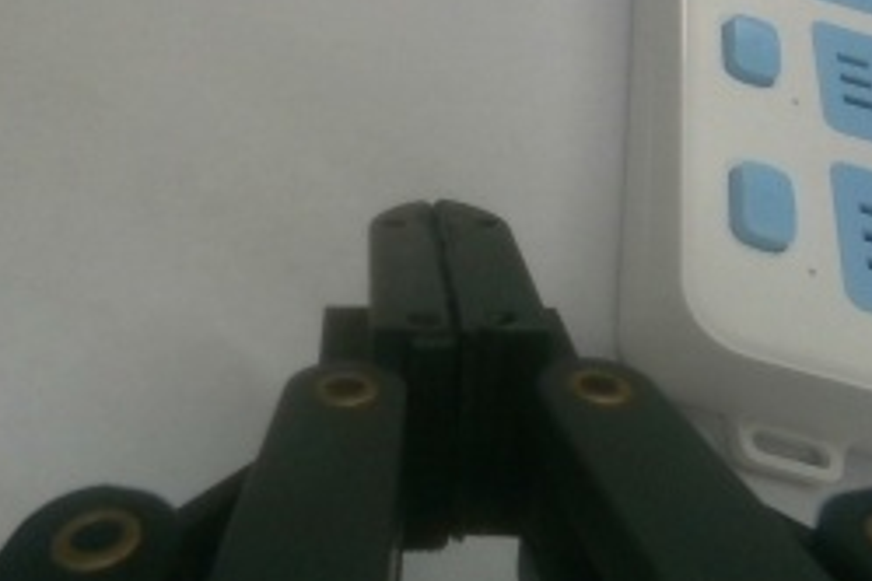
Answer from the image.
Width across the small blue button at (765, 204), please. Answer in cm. roughly 1.3 cm
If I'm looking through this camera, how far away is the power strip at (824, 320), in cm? roughly 13.6 cm
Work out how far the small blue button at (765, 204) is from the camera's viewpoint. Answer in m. roughly 0.144 m
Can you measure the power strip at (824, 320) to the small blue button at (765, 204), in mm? roughly 23 mm
